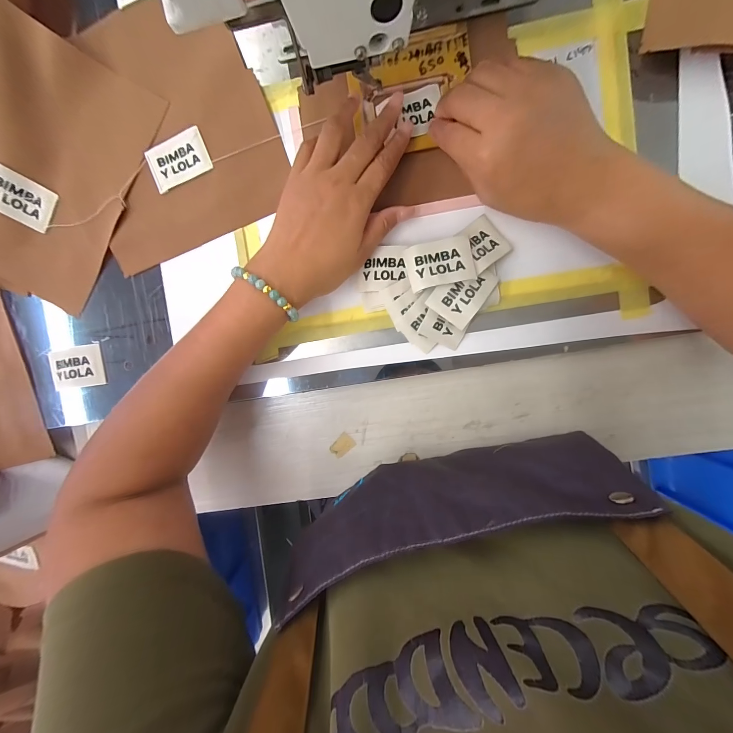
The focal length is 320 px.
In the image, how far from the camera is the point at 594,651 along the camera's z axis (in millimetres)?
154

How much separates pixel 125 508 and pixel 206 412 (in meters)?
0.084

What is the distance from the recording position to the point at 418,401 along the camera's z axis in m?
0.318

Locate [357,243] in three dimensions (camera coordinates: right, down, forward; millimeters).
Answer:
(-7, -100, 261)

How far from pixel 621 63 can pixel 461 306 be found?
239 mm

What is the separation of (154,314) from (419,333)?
0.849 feet

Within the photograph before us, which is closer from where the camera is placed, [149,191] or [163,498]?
[163,498]

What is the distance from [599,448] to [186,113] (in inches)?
17.88

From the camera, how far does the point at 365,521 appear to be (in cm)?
21.7

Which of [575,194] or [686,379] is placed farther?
[686,379]

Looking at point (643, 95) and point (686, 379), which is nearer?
point (643, 95)

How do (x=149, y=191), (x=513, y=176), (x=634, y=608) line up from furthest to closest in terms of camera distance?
(x=149, y=191), (x=513, y=176), (x=634, y=608)

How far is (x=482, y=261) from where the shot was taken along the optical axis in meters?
0.272

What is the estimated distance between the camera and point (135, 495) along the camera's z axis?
9.25 inches

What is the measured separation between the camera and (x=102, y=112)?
0.984 ft

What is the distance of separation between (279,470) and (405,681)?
0.713 ft

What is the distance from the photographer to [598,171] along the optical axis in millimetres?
217

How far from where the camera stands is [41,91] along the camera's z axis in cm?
29.4

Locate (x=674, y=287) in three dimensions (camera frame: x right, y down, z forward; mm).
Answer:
(237, -61, 245)

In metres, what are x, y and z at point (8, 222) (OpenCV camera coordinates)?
(-0.347, -0.140, 0.309)

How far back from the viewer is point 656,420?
0.987 feet

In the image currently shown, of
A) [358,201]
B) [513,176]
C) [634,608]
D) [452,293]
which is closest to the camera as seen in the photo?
[634,608]

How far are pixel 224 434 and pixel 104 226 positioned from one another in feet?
0.773
